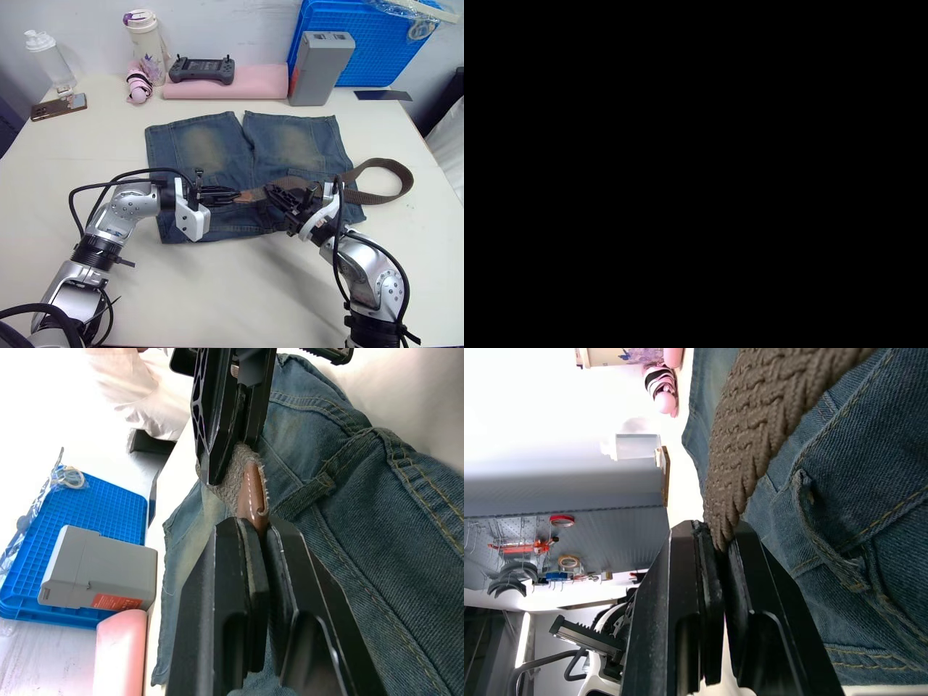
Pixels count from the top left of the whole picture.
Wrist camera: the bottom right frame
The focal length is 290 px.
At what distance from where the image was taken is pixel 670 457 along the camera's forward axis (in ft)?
2.594

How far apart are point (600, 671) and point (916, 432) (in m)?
0.227

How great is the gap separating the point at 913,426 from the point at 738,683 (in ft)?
0.353

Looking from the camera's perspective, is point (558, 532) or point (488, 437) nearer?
point (488, 437)

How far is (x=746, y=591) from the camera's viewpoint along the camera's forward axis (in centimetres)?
6.1

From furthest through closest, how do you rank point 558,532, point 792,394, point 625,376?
point 558,532, point 625,376, point 792,394

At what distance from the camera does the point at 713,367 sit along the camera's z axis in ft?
1.179

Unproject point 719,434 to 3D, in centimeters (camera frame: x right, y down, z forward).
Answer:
(0.7, -2.2, 7.9)

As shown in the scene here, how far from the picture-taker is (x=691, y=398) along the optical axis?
1.482 ft

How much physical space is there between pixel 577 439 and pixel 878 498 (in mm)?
852

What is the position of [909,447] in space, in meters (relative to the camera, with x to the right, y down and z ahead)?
(0.081, -0.026, 0.106)

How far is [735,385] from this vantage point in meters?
0.074

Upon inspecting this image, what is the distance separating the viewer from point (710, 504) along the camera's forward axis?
0.081m

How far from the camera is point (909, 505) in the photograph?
10.6 cm

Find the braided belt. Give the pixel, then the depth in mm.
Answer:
(769, 413), 63 mm

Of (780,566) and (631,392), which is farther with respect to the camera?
(631,392)

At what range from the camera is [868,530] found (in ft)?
0.400
